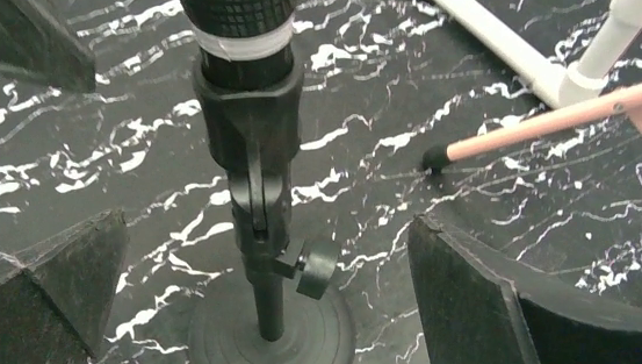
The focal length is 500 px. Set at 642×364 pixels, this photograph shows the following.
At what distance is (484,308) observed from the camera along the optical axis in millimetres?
96

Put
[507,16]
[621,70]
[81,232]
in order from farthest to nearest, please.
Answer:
[507,16] > [621,70] > [81,232]

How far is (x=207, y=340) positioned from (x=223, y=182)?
13.2cm

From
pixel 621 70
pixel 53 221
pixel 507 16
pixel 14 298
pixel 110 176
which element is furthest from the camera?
pixel 507 16

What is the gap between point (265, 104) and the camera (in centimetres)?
15.6

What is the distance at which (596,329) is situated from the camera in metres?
0.064

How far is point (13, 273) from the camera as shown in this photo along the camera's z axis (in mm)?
90

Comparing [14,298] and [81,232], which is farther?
[81,232]

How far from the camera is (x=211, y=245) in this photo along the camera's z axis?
0.387m

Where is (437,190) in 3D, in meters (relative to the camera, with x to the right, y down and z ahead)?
(0.096, 0.006, 0.427)

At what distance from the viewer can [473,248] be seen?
11.3 cm

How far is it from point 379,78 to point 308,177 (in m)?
0.139

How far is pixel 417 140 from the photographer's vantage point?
456 mm

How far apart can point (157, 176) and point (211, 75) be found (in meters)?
0.291

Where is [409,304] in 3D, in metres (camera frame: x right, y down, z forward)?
(0.063, 0.087, 0.371)

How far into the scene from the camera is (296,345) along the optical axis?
0.348 m

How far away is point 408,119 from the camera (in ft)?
1.542

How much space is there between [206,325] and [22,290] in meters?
0.277

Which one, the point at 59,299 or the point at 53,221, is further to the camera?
the point at 53,221

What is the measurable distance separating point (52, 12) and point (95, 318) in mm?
76

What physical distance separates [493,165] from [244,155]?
32.2cm

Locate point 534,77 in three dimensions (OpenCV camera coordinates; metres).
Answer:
(0.201, -0.099, 0.482)
